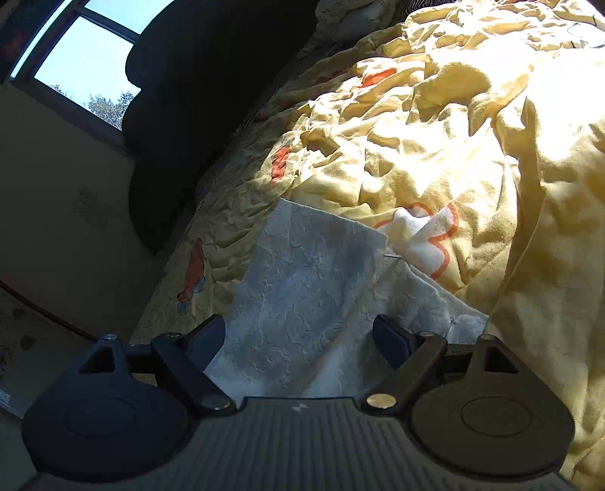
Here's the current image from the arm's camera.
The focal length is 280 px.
In this image, the depth of the spot at pixel column 461, row 329 is roughly eleven centimetres.
Weighing the spot at pixel column 355, row 283 against the spot at pixel column 354, row 54 for camera distance, the nearer is the spot at pixel column 355, row 283.
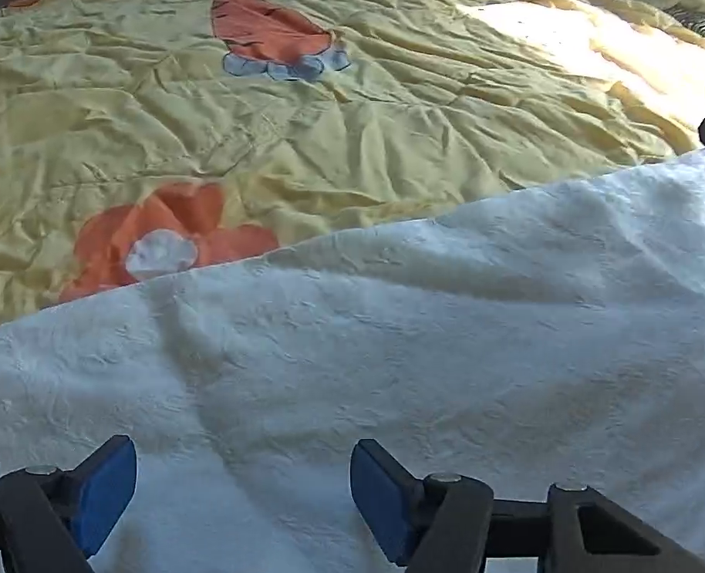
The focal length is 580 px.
In this image, the depth of the spot at pixel column 528, row 146 is roughly thirty-four centimetres.
Weighing the spot at pixel column 695, row 395 against the spot at pixel column 538, row 223 for camera distance, the nearer is the spot at pixel column 695, row 395.
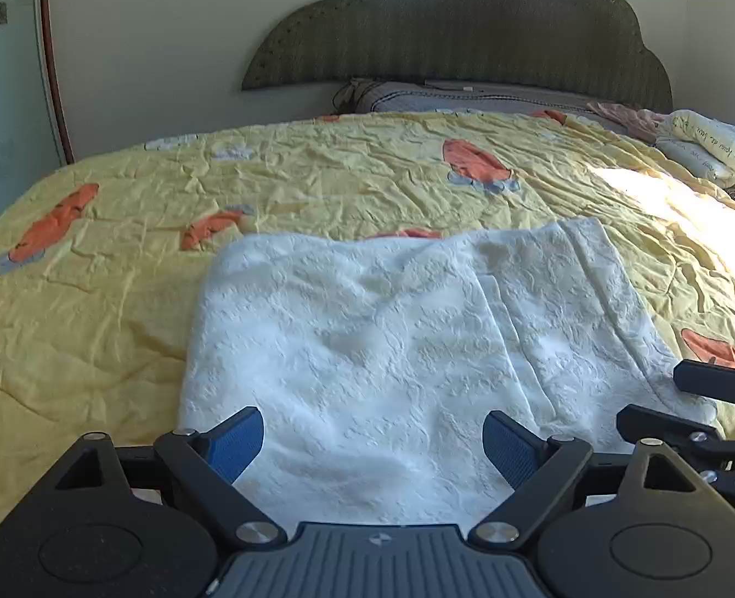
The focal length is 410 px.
In this image, the depth of the spot at pixel column 34, row 253 is roughly thirty-seven centimetres.
Weighing the spot at pixel column 593, row 395 against the spot at pixel column 249, row 250 for camera distance, the nearer is the spot at pixel column 593, row 395.
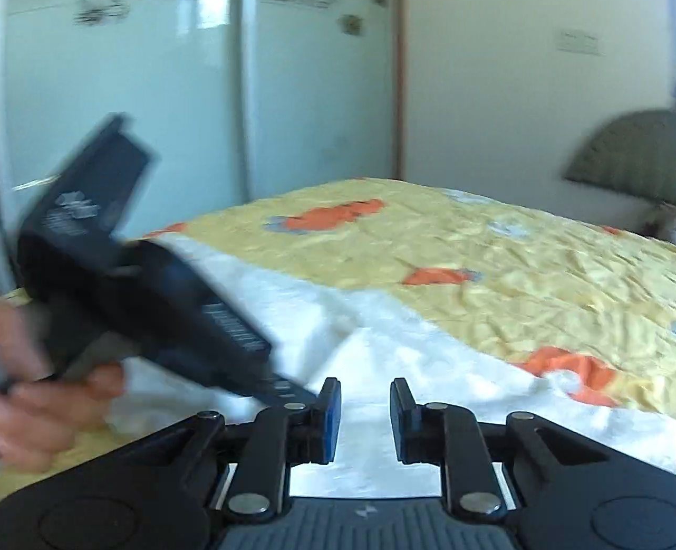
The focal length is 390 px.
In this image, the depth of the spot at pixel column 649, row 19 is roughly eighty-four centimetres.
Weighing the spot at pixel column 372, row 124 against the spot at pixel column 666, row 181 for camera distance, the nearer is the spot at pixel column 666, row 181.
